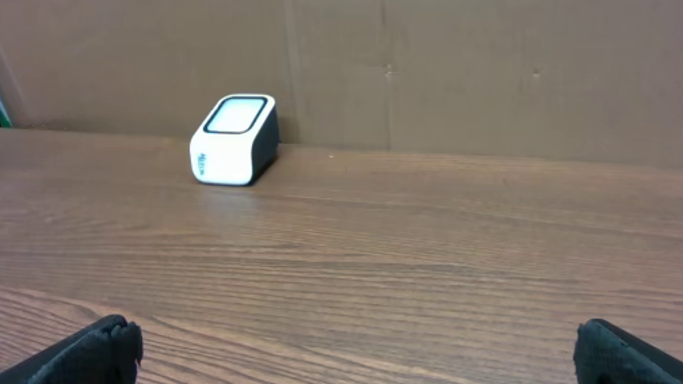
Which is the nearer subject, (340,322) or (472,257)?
(340,322)

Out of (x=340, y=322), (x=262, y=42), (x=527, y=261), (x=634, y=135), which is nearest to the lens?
(x=340, y=322)

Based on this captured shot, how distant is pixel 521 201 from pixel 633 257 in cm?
12.9

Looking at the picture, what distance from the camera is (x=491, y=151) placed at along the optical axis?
0.60m

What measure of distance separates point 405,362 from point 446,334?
0.133 ft

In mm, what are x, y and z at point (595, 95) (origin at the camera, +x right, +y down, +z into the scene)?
(314, -119, 520)

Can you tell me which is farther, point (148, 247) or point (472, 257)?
point (148, 247)

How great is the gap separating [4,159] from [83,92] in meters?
0.17

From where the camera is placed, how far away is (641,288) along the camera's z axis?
13.74 inches

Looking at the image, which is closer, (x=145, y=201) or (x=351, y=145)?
(x=145, y=201)

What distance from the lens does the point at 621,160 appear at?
0.55 meters

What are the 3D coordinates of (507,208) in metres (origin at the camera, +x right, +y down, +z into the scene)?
(0.184, 0.018, 0.478)

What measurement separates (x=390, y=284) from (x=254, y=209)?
210 millimetres

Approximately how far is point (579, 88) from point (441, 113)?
175 millimetres

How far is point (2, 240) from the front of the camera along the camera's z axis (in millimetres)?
513

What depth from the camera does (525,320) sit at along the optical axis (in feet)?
1.09

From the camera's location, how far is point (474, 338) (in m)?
0.32

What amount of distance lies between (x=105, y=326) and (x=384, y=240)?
0.37 metres

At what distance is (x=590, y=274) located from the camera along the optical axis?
1.213 ft

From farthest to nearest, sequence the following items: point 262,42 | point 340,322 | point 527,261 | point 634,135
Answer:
point 262,42 > point 634,135 > point 527,261 > point 340,322

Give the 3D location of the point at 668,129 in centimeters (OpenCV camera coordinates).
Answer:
(40.0, -7.6, 50.9)

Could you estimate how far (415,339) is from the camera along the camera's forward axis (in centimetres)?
32.8

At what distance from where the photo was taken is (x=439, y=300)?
1.187 ft
